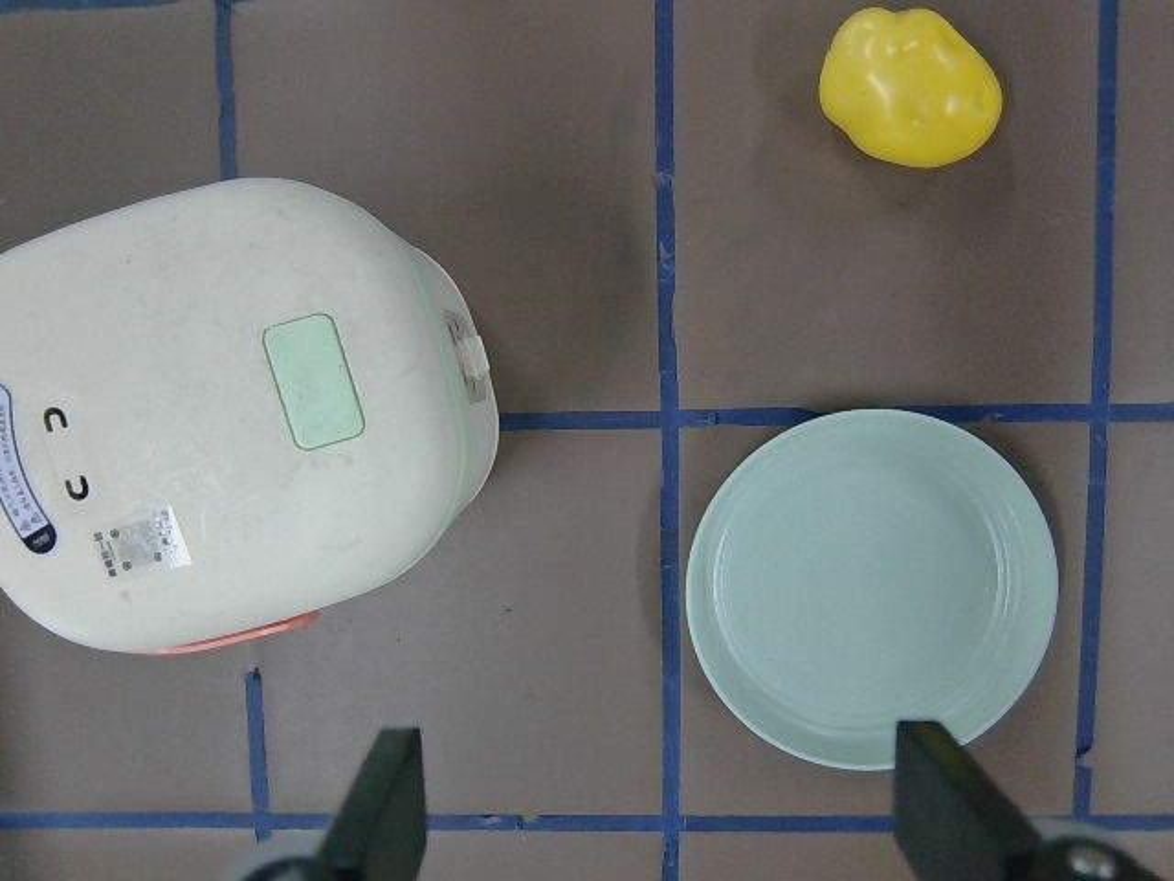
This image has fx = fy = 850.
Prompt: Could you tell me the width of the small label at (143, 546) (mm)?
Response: approx. 18 millimeters

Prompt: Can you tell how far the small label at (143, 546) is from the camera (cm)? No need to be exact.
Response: approx. 31 centimeters

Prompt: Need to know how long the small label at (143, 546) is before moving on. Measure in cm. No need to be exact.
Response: approx. 3 centimeters

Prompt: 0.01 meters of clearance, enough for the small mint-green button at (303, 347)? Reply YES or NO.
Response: NO

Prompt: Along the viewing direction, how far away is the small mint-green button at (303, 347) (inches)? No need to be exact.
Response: approx. 12 inches

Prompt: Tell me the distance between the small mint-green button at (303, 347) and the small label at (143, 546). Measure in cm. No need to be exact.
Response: approx. 9 centimeters

